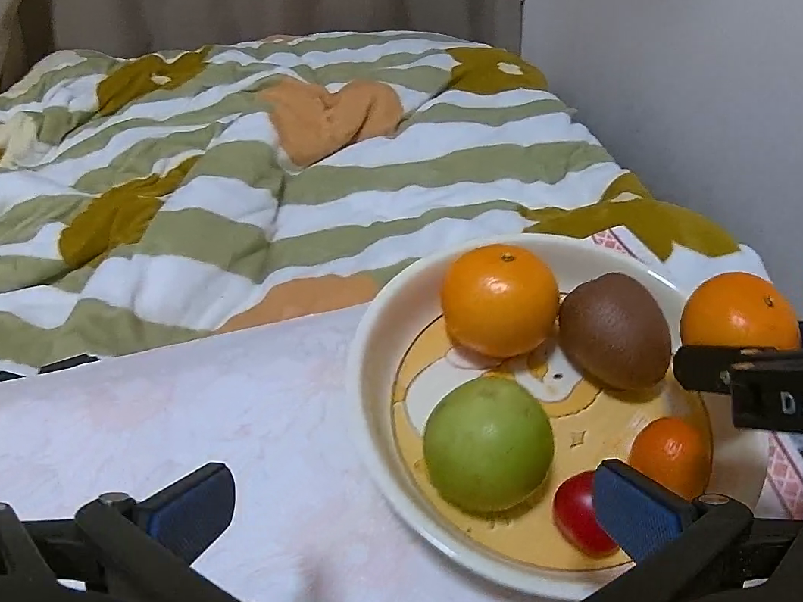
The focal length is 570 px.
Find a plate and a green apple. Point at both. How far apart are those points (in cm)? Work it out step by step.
Plate: at (372, 371), depth: about 25.0 cm
Green apple: at (488, 444), depth: about 20.6 cm
Offset across the image: about 5.2 cm
Depth offset = 25.0 - 20.6 = 4.4 cm
Total distance = sqrt(offset across the image^2 + depth offset^2) = sqrt(5.2^2 + 4.4^2) = 6.8 cm
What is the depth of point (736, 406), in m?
0.150
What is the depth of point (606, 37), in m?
0.897
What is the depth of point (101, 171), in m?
0.697
